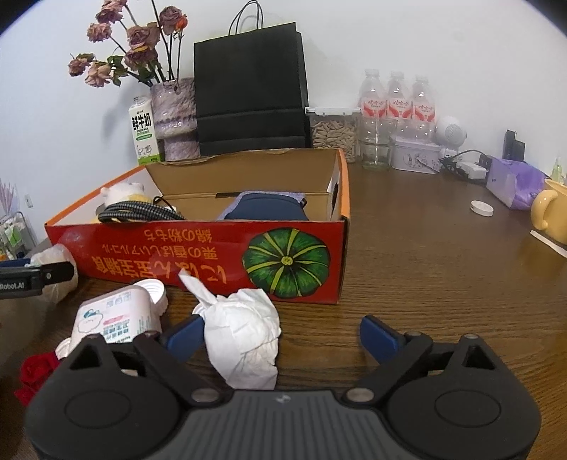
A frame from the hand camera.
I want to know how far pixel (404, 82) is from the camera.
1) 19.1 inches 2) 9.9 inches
1) 19.1 inches
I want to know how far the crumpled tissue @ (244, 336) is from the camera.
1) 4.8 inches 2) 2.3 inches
1) 4.8 inches
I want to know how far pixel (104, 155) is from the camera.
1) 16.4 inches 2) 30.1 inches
2) 30.1 inches
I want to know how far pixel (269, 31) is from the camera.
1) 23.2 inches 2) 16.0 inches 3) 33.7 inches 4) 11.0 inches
2) 16.0 inches
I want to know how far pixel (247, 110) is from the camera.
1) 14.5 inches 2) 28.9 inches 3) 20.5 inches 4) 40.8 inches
3) 20.5 inches
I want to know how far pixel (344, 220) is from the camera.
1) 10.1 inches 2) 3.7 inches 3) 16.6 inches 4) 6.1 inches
4) 6.1 inches
